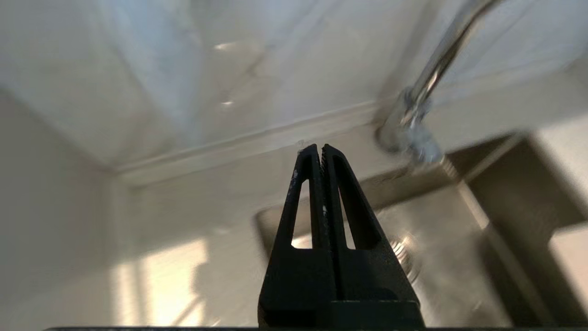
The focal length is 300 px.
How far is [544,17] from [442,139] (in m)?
0.223

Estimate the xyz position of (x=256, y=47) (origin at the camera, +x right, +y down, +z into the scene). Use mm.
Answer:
(-43, -133, 323)

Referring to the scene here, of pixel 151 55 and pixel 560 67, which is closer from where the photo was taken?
pixel 151 55

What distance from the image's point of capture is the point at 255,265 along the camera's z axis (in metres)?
0.384

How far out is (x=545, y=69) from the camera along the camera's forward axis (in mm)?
570

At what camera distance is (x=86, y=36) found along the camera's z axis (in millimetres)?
254

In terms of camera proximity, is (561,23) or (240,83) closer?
(240,83)

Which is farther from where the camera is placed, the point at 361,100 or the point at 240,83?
the point at 361,100

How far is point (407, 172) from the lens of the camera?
1.770ft

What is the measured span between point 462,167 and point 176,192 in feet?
1.871

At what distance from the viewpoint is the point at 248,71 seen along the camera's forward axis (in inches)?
13.71

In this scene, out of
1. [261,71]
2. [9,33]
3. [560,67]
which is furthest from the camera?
[560,67]

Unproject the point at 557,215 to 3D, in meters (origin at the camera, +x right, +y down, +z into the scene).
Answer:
(0.459, 0.081, 0.517)

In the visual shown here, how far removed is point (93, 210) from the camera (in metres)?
0.337

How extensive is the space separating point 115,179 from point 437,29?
475 millimetres

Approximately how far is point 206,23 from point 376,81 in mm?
262

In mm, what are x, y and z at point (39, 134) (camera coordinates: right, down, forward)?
(-258, -35, 297)

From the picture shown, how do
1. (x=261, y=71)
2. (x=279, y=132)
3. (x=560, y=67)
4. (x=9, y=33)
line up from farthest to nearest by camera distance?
1. (x=560, y=67)
2. (x=279, y=132)
3. (x=261, y=71)
4. (x=9, y=33)

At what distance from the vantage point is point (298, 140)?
48.8cm

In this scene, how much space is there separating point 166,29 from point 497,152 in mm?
615

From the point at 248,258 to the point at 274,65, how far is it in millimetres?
244

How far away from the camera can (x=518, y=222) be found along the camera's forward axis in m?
0.593

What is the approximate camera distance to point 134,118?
0.350 meters
